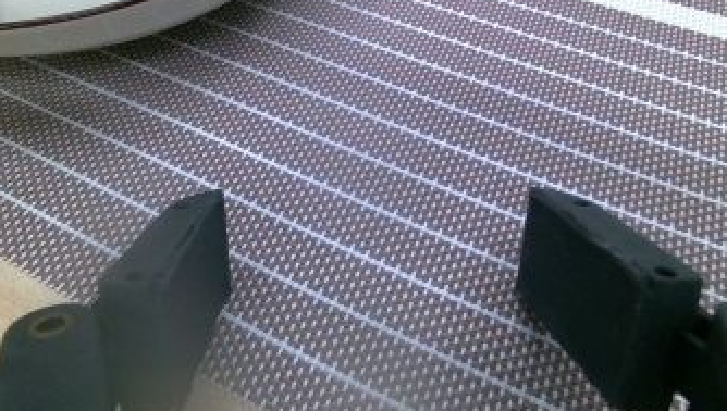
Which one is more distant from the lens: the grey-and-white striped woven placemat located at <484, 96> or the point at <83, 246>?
the grey-and-white striped woven placemat located at <484, 96>

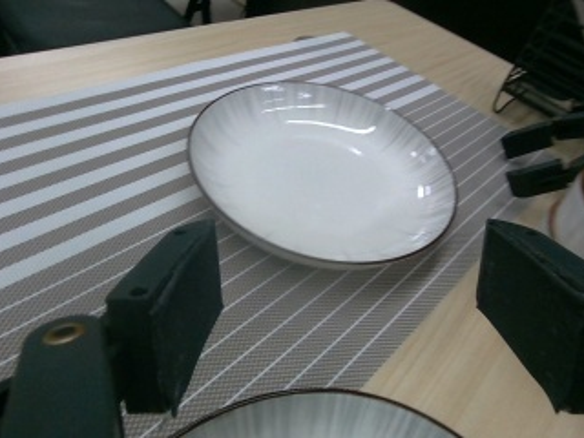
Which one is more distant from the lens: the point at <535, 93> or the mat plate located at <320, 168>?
the point at <535, 93>

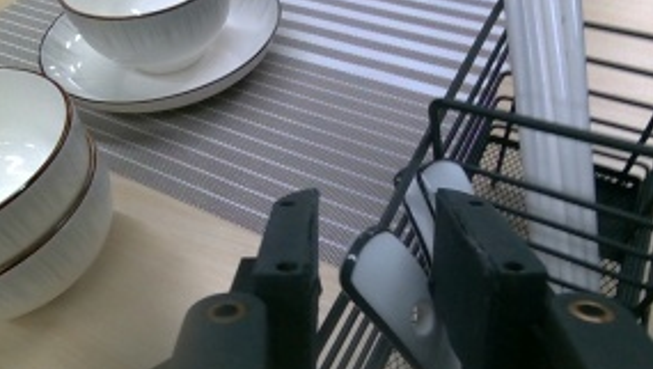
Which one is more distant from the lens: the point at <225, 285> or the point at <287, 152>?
the point at <287, 152>

